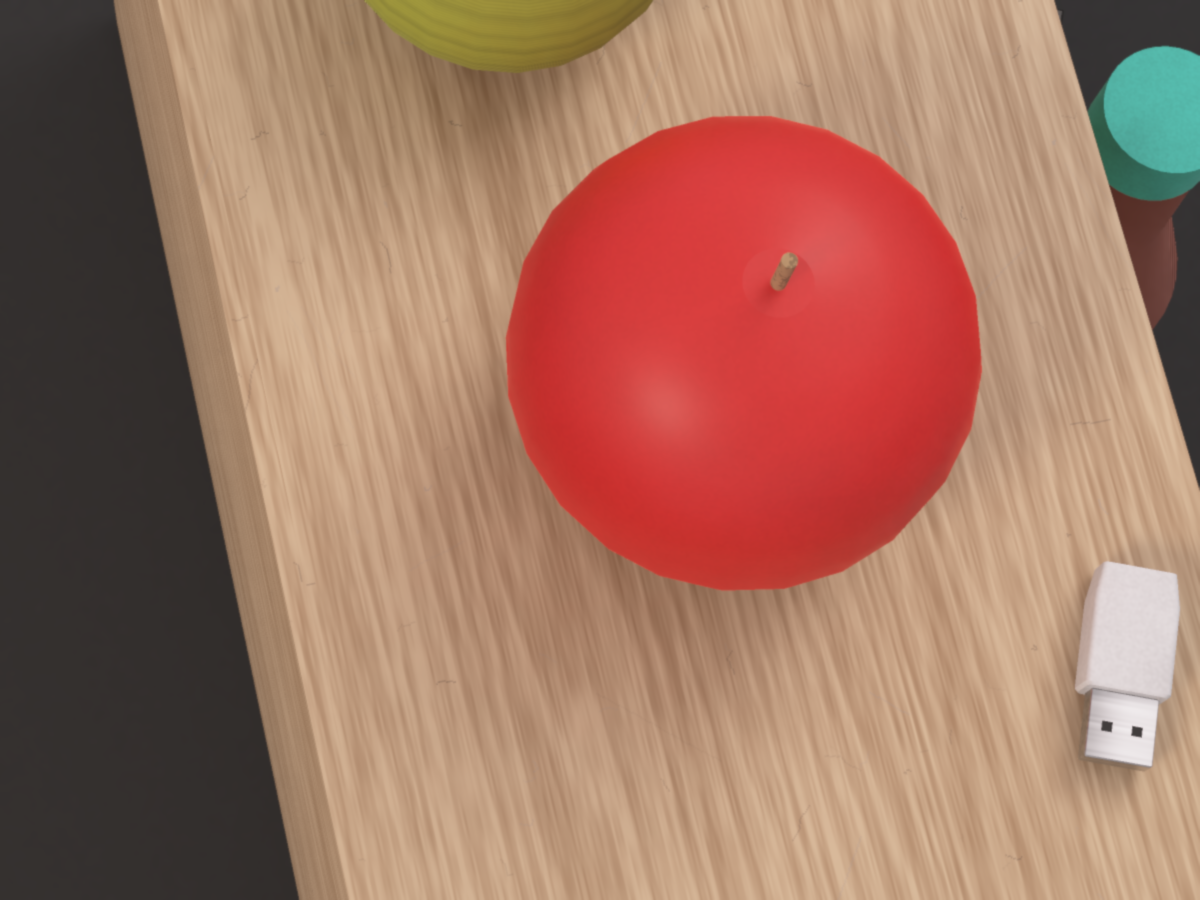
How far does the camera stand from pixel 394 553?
1.590 ft

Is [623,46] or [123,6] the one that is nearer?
[623,46]

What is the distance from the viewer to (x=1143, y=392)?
507 mm

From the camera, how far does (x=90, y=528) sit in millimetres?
808

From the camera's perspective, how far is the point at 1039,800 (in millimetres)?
484

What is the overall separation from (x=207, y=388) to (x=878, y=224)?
281 mm

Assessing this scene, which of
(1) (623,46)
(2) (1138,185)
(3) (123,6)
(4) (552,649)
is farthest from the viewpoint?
(3) (123,6)

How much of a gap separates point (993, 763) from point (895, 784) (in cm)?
1.8

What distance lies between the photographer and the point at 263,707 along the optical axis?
0.76m

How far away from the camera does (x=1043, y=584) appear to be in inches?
19.49

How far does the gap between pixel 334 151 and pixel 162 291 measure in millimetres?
336

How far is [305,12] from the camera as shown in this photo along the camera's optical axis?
51.0cm

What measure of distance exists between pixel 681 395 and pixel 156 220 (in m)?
0.44

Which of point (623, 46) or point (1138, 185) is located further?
point (1138, 185)

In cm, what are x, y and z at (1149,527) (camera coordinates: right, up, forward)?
(9.7, -1.4, 50.0)

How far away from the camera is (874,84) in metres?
0.52

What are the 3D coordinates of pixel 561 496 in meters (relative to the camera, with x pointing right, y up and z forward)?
(-0.006, -0.007, 0.454)

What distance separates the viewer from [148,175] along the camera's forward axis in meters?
0.84

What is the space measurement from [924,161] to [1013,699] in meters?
0.10

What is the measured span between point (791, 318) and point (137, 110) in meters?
0.43

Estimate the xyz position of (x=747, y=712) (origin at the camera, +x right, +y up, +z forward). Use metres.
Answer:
(0.025, -0.045, 0.483)

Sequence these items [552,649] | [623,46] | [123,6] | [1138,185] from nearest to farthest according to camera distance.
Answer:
[552,649] < [623,46] < [1138,185] < [123,6]
